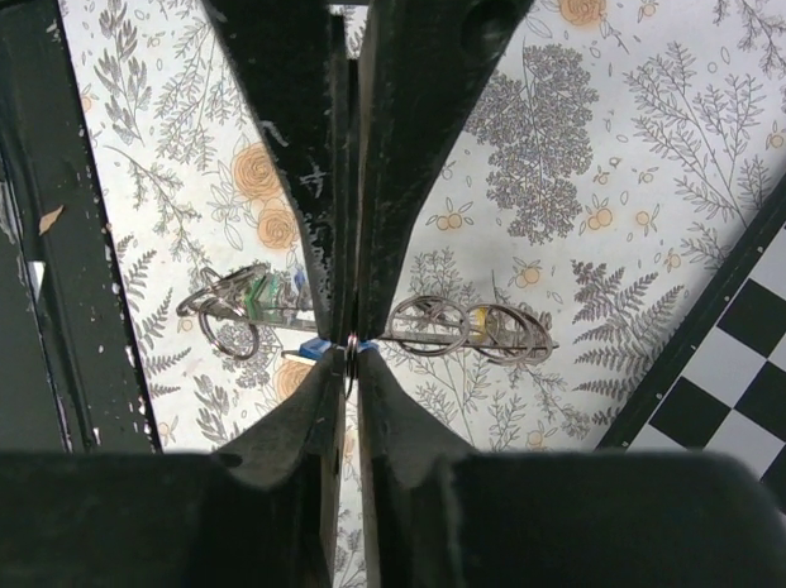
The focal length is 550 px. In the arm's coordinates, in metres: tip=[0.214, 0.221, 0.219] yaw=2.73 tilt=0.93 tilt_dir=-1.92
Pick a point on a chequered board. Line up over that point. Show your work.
Chequered board: pixel (763, 385)
Spot straight below the gripper: (383, 335)
Offset right in the image ~ 0.227 m
Offset up in the image ~ -0.030 m
Image right, in the arm's axes = (cos(yaw), sin(yaw)) = (cos(2.73), sin(2.73)) = (-0.916, 0.400)
Image up, in the arm's axes = (-sin(yaw), cos(yaw)) = (-0.400, -0.916)
Move = offset right * image right + offset up * image up = 0.227 * (-0.916, 0.400) + (-0.030) * (-0.400, -0.916) = (-0.196, 0.118) m
Goal = tip + move = (0.214, 0.221) + (-0.196, 0.118) = (0.018, 0.339) m
Distance to move = sqrt((-0.196)**2 + 0.118**2) = 0.229 m
Lined up already (within 0.02 m)? 0.229 >= 0.02, so no
